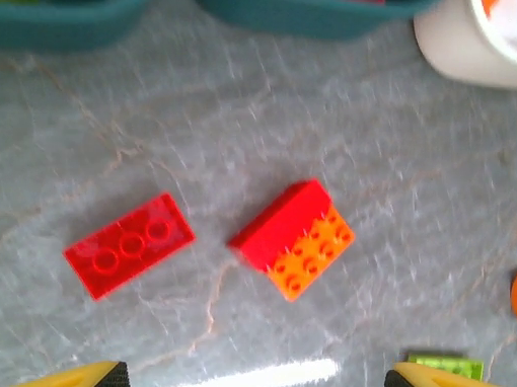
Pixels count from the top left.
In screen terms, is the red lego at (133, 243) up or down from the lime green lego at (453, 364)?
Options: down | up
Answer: up
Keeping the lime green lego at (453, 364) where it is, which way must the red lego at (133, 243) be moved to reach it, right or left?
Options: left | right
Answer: right
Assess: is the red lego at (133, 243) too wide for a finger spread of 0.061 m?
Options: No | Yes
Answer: No
